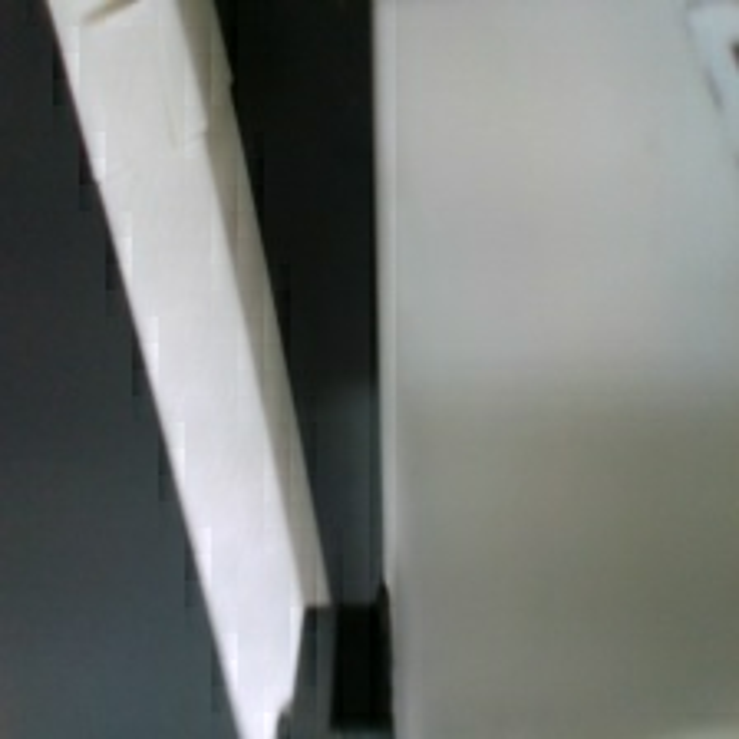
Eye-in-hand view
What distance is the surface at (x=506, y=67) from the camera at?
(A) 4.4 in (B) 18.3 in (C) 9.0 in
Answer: (A) 4.4 in
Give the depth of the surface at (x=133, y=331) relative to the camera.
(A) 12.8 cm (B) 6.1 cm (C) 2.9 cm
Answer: (A) 12.8 cm
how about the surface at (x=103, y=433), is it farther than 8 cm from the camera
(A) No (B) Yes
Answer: (B) Yes
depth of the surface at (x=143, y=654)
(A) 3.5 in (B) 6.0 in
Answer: (B) 6.0 in
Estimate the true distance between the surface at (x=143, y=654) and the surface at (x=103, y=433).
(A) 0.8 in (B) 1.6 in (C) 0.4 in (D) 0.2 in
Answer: (B) 1.6 in
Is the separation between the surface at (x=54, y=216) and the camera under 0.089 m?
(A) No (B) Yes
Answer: (A) No
